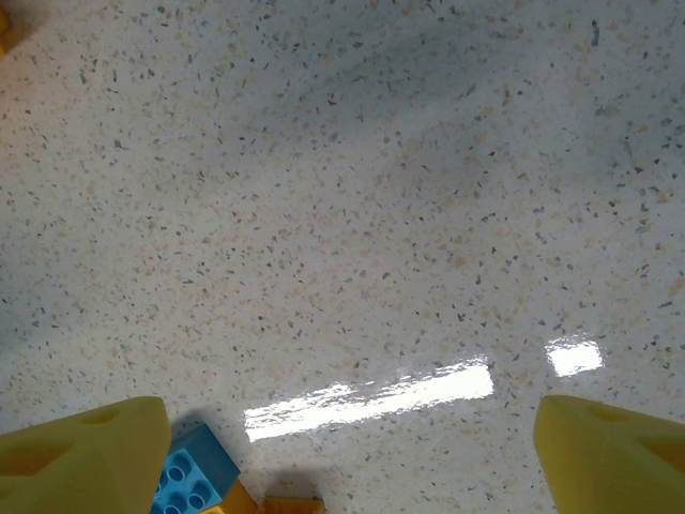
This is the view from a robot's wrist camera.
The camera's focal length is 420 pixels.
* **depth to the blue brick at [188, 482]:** 7.7 inches
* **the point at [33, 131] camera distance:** 7.6 inches
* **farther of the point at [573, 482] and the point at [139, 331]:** the point at [139, 331]
